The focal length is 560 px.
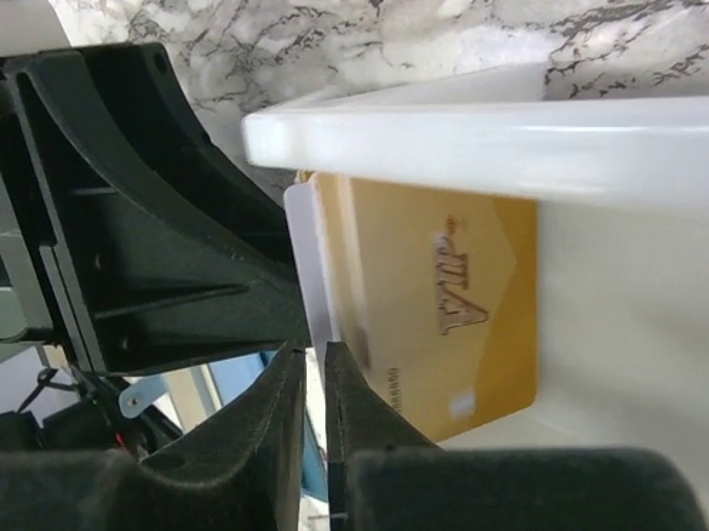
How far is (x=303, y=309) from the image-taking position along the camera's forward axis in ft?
0.590

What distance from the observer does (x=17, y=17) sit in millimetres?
173

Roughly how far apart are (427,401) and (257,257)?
6.9cm

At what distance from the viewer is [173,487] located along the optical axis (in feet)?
0.142

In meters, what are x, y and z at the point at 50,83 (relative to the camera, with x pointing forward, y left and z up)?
(0.147, 0.081, 0.049)

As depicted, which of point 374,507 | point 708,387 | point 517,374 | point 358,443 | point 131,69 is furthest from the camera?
point 131,69

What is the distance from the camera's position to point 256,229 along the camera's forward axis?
0.213m

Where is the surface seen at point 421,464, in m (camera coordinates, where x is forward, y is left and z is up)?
(0.033, -0.004, -0.012)

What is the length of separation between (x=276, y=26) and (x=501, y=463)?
0.209 metres

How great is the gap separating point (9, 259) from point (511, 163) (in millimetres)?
156

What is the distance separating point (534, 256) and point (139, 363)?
13.0 cm

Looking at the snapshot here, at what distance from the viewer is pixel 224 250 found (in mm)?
173

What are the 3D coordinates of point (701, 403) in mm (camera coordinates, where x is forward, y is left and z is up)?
(146, -90, -36)

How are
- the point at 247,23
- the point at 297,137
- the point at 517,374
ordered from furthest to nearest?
the point at 247,23
the point at 517,374
the point at 297,137

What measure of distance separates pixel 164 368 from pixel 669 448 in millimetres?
154

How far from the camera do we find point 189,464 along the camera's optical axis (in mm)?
69

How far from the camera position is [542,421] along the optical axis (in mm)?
186

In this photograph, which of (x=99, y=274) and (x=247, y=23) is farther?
(x=247, y=23)

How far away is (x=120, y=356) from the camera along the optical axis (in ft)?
0.599

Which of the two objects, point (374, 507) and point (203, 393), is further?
point (203, 393)

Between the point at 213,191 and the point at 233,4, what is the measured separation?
0.079 m

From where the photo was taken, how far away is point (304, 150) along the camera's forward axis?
122mm

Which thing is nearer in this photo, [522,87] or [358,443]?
[358,443]
